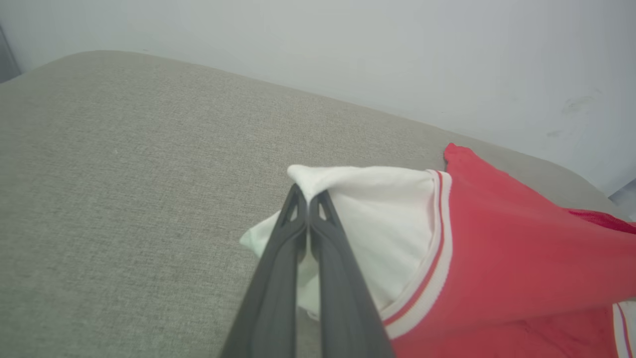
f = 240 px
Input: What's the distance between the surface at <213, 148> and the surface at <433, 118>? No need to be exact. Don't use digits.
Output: Six hundred three millimetres
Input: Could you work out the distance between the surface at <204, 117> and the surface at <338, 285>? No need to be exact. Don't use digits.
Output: Two hundred eighty-two millimetres
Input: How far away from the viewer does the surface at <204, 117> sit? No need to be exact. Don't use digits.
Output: Two hundred ninety-one millimetres
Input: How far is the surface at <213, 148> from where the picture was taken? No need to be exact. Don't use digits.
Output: Two hundred fifty-three millimetres
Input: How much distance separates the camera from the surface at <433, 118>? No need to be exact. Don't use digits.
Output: Six hundred sixty-five millimetres
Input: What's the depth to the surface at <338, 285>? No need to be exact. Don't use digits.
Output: Sixty-two millimetres
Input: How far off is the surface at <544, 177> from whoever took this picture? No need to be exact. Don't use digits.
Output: Four hundred thirty-seven millimetres
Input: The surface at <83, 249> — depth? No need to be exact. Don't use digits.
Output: One hundred fifty-six millimetres
